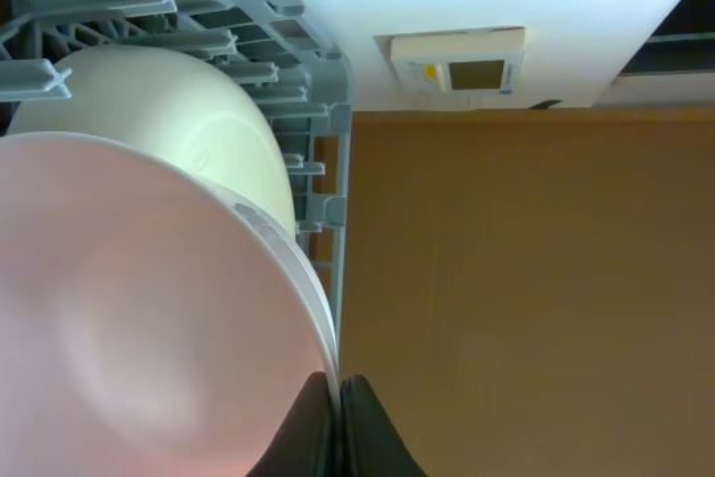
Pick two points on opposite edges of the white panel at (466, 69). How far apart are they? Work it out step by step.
Real size ≈ 12.0 cm
Opposite edges: (397, 75), (520, 66)
Size in the image = √((520 − 397)² + (75 − 66)²) = 123 px
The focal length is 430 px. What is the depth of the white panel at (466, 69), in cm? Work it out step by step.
Depth = focal length × real size / size in the image = 430 × 12.0 / 123 = 42.0 cm
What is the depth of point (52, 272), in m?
0.131
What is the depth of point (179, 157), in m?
0.193
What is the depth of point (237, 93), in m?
0.248
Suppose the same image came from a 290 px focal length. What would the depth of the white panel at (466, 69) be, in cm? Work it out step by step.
Depth = focal length × real size / size in the image = 290 × 12.0 / 123 = 28.3 cm
